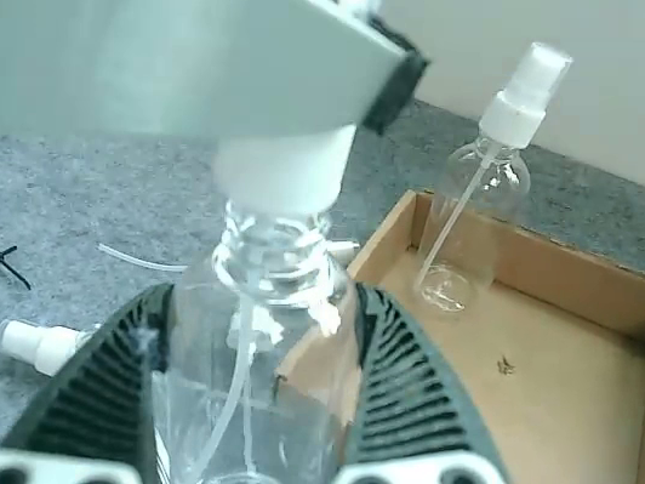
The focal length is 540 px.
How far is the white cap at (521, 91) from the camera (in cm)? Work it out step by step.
Real size ≈ 1.8 cm
Opposite edges: (508, 84), (546, 106)
Size in pixels = √((546 − 508)² + (106 − 84)²) = 44 px
Depth = focal length × real size / size in pixels = 540 × 1.8 / 44 = 22.1 cm
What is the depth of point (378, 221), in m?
0.362
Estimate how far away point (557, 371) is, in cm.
27.8
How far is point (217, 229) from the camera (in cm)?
34.6
